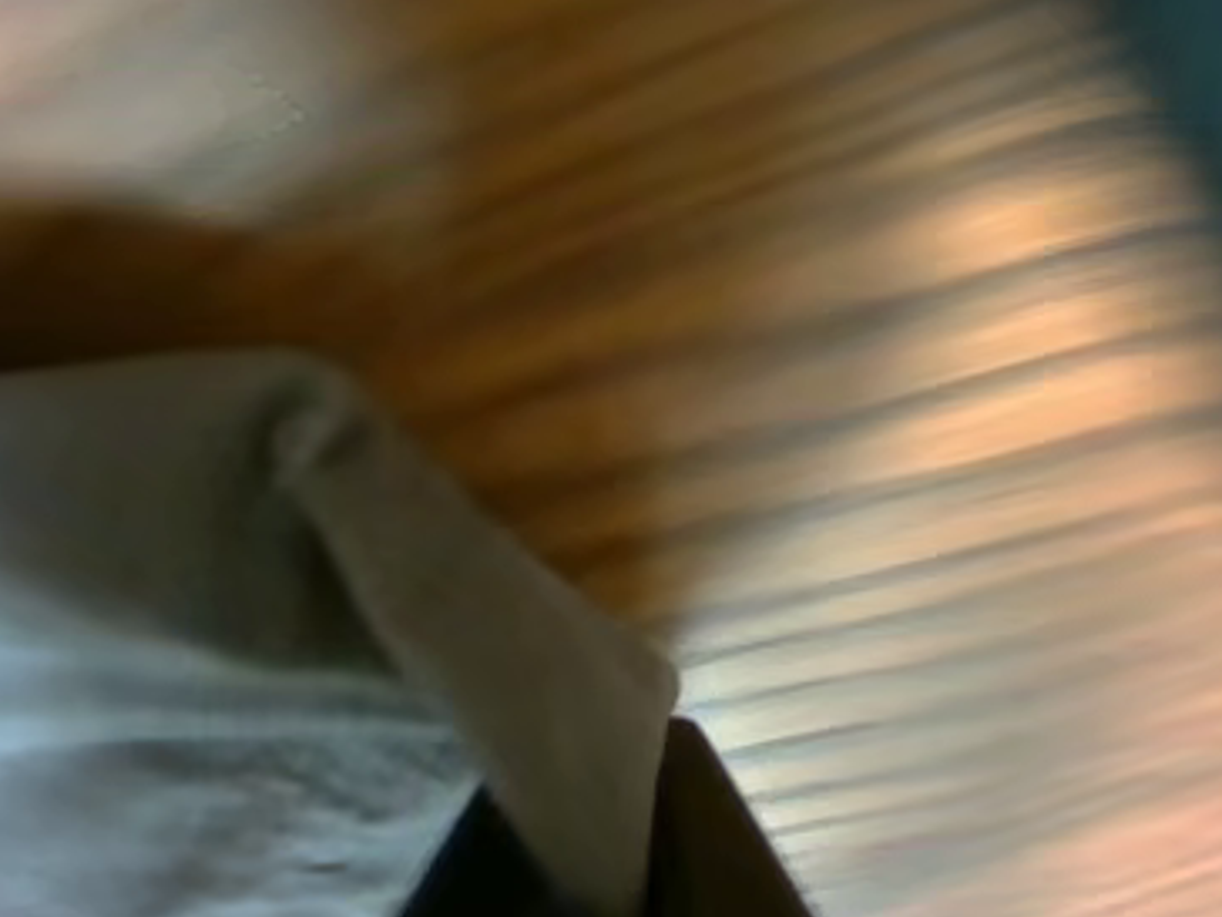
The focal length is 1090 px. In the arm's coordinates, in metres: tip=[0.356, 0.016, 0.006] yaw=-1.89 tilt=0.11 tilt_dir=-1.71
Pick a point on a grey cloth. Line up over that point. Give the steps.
Grey cloth: pixel (52, 663)
Spot straight below the gripper: (595, 725)
Gap right in the picture ≈ -0.049 m
Gap up in the picture ≈ 0.005 m
Picture right, in the arm's axes = (cos(yaw), sin(yaw)) = (cos(-1.89), sin(-1.89)) = (-0.314, -0.949)
Picture up, in the arm's axes = (-sin(yaw), cos(yaw)) = (0.949, -0.314)
Move = gap right × picture right + gap up × picture up = -0.049 × (-0.314, -0.949) + 0.005 × (0.949, -0.314) = (0.020, 0.045) m
Goal = tip + move = (0.356, 0.016) + (0.020, 0.045) = (0.376, 0.061) m
Distance to move = √(0.020² + 0.045²) = 0.049 m
Lined up before moving (within 0.02 m)? 0.049 ≥ 0.02, so no
